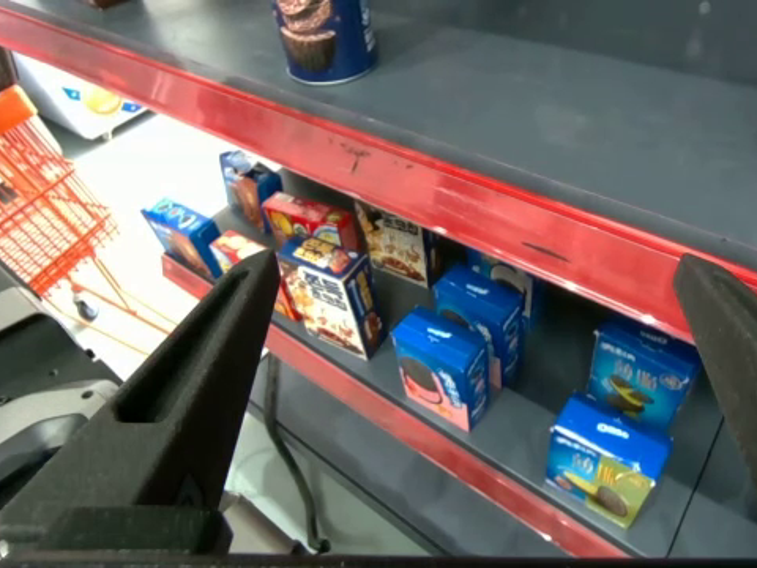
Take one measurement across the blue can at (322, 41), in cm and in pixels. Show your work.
Actual size ≈ 6.2 cm
Endpoints: (283, 41), (374, 41)
Apparent size = 374 − 283 = 91 px
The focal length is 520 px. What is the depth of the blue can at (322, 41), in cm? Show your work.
Distance = focal length × actual size ÷ apparent size = 520 × 6.2 ÷ 91 = 35.4 cm
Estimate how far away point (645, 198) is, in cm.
25.2
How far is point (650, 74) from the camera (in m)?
0.332
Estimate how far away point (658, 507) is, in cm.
53.3
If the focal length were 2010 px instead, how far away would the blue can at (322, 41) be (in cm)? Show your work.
Distance = focal length × actual size ÷ apparent size = 2010 × 6.2 ÷ 91 = 136.9 cm
